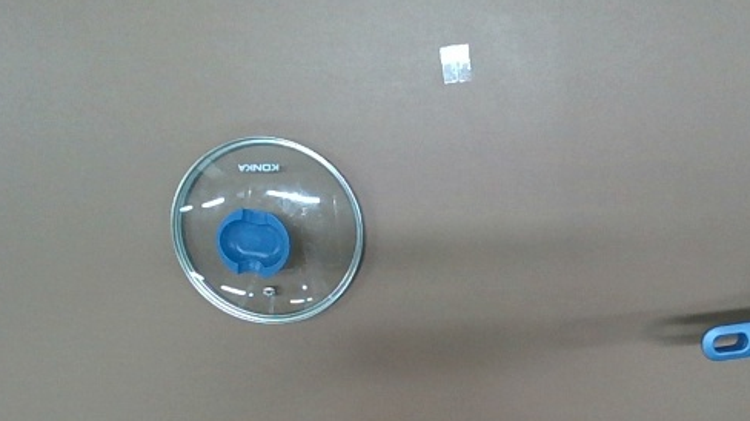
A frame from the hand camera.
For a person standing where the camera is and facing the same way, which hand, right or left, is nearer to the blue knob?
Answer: left
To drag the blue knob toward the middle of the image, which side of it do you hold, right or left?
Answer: right
